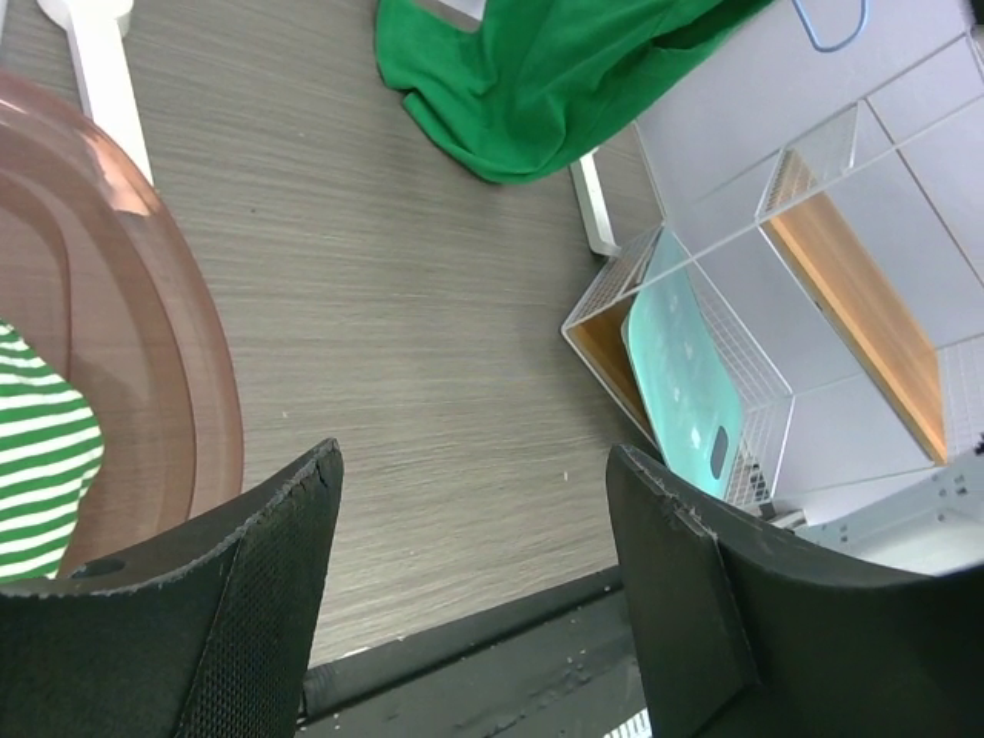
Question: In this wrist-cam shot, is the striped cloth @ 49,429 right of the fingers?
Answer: Nope

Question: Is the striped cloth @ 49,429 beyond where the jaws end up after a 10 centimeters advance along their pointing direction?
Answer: Nope

